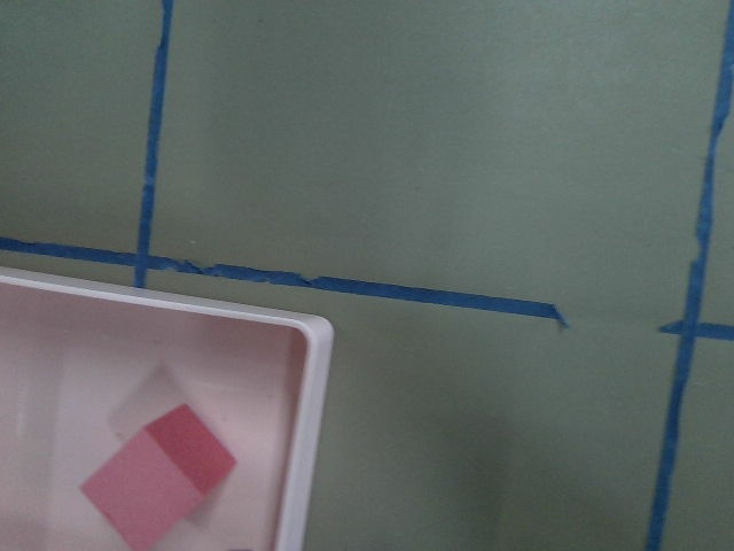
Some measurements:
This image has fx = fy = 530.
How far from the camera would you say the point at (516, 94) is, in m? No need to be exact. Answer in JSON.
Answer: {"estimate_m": 0.37}
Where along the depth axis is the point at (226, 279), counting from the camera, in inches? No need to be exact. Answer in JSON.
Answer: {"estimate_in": 16}
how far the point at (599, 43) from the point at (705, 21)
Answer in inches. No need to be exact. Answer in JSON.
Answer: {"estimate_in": 3}
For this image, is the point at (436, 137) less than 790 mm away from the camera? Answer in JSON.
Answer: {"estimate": true}
